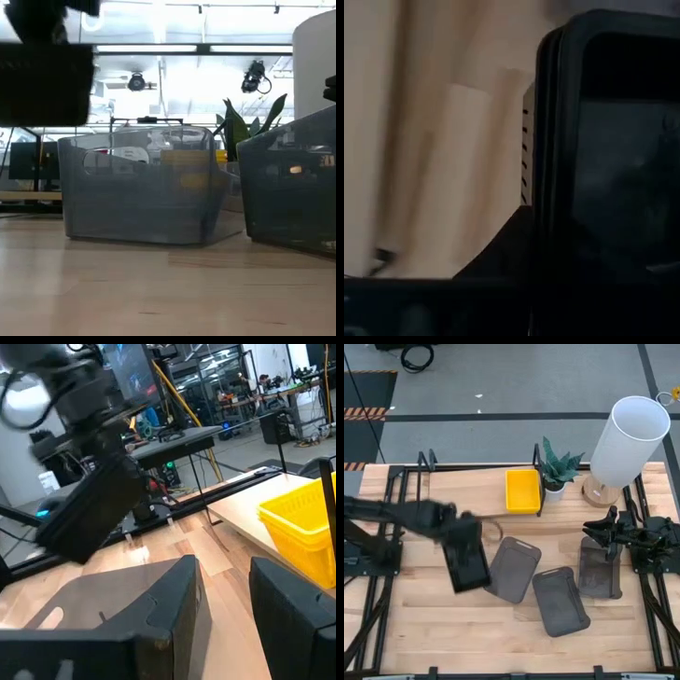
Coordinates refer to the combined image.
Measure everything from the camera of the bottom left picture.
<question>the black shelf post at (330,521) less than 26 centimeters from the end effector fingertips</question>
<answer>Yes.</answer>
